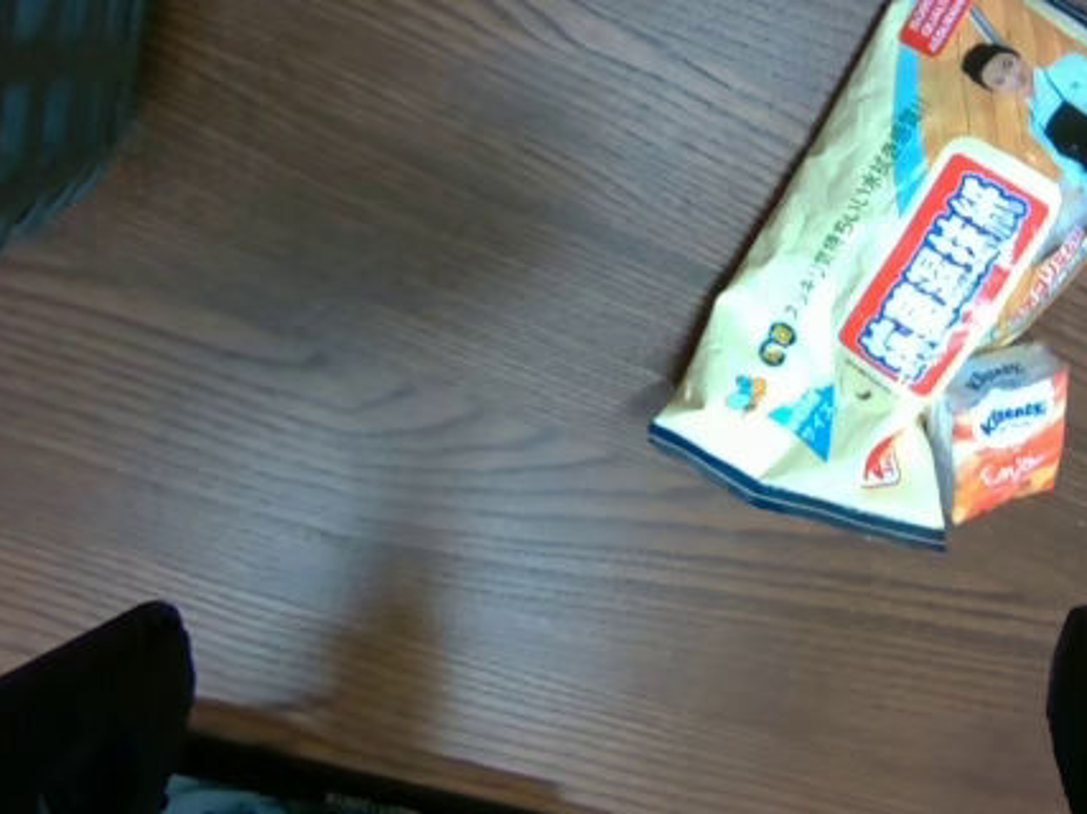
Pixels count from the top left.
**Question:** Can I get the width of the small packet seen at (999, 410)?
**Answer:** Best guess: 5.2 centimeters.

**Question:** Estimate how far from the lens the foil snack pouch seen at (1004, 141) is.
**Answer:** It's roughly 32.2 centimeters from the lens.

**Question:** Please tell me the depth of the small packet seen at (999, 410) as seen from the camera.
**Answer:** The depth is 34.2 centimeters.

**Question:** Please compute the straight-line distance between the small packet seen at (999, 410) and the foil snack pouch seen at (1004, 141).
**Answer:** Best guess: 10.9 centimeters.

